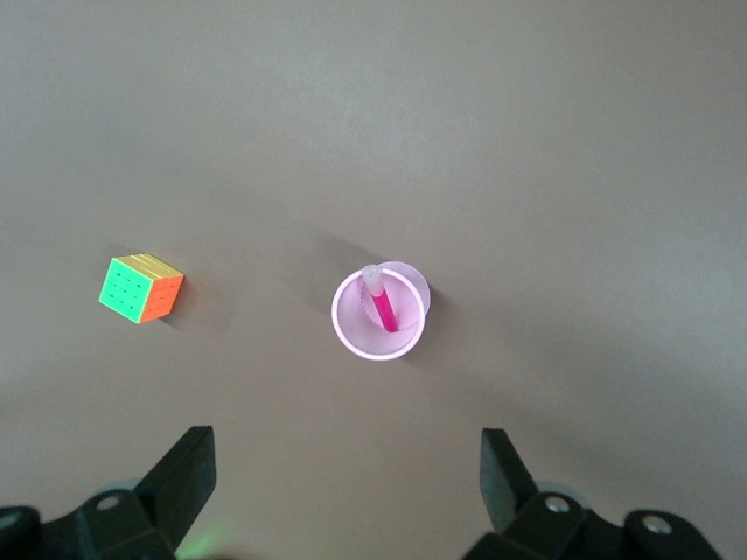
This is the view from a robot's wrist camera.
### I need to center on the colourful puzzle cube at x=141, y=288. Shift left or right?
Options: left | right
left

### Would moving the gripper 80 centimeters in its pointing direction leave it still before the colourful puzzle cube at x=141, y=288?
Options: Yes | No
No

